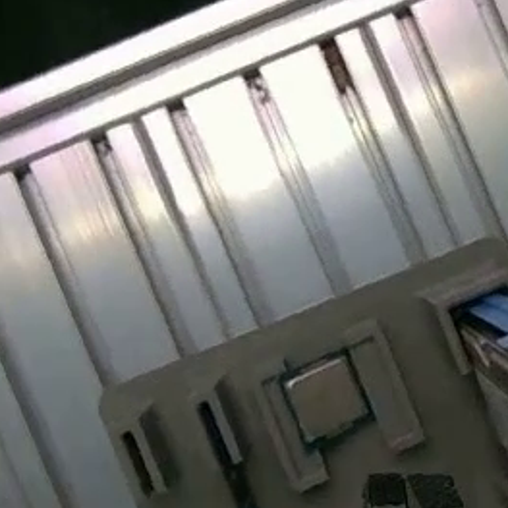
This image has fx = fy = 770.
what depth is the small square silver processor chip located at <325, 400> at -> 35.2cm
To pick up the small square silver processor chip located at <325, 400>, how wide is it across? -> 3.1cm
